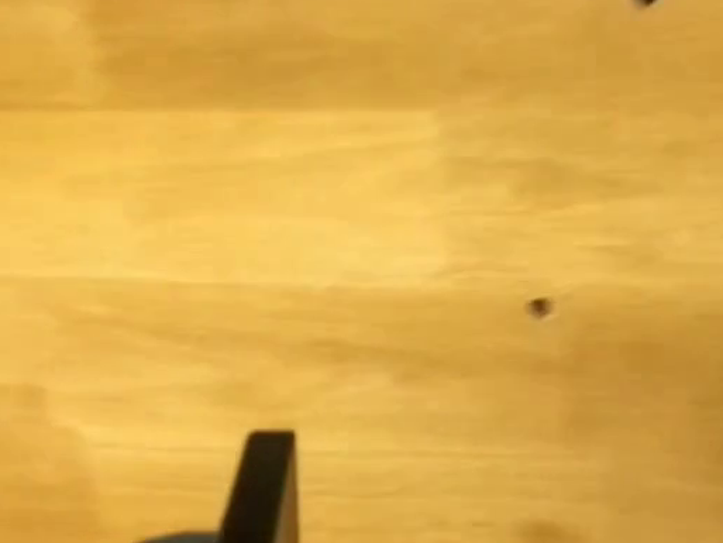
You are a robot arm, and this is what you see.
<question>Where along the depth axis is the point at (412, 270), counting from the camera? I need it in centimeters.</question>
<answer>approx. 44.4 centimeters</answer>
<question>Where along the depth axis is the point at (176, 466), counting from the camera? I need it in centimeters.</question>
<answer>approx. 50.4 centimeters</answer>
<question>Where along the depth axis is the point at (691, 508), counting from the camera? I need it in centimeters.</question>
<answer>approx. 44.3 centimeters</answer>
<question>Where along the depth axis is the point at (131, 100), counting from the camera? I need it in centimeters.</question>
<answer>approx. 45.5 centimeters</answer>
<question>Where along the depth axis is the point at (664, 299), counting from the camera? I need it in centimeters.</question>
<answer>approx. 42.0 centimeters</answer>
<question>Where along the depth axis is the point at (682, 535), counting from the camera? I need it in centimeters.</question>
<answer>approx. 44.7 centimeters</answer>
